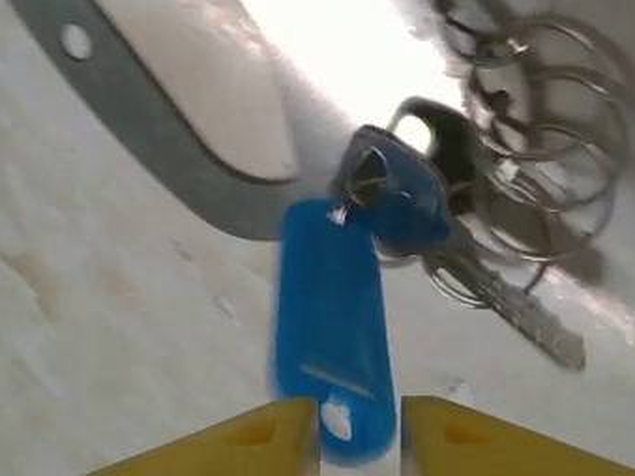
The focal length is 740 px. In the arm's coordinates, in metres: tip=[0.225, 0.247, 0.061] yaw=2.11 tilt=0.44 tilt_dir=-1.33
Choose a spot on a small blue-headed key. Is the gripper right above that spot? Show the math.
Small blue-headed key: pixel (413, 193)
Spot straight below the gripper: (397, 377)
Offset right in the image ~ -0.009 m, after correcting for the viewing angle (in raw pixels, the point is right of the landing spot)
Offset up in the image ~ 0.016 m
Image right, in the arm's axes = (cos(yaw), sin(yaw)) = (cos(2.11), sin(2.11)) = (-0.513, 0.858)
Image up, in the arm's axes = (-sin(yaw), cos(yaw)) = (-0.858, -0.513)
Move = offset right * image right + offset up * image up = -0.009 * (-0.513, 0.858) + 0.016 * (-0.858, -0.513) = (-0.009, -0.016) m
New position = tip + move = (0.225, 0.247) + (-0.009, -0.016) = (0.216, 0.231) m
Distance to move = sqrt((-0.009)**2 + (-0.016)**2) = 0.018 m
Lined up (within 0.02 m)? 0.018 < 0.02, so yes
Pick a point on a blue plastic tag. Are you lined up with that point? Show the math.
Blue plastic tag: pixel (334, 325)
Spot straight below the gripper: (397, 377)
Offset right in the image ~ -0.011 m
Offset up in the image ~ 0.004 m
Image right, in the arm's axes = (cos(yaw), sin(yaw)) = (cos(2.11), sin(2.11)) = (-0.513, 0.858)
Image up, in the arm's axes = (-sin(yaw), cos(yaw)) = (-0.858, -0.513)
Move = offset right * image right + offset up * image up = -0.011 * (-0.513, 0.858) + 0.004 * (-0.858, -0.513) = (0.002, -0.011) m
New position = tip + move = (0.225, 0.247) + (0.002, -0.011) = (0.227, 0.236) m
Distance to move = sqrt(0.002**2 + (-0.011)**2) = 0.011 m
Lined up (within 0.02 m)? 0.011 < 0.02, so yes
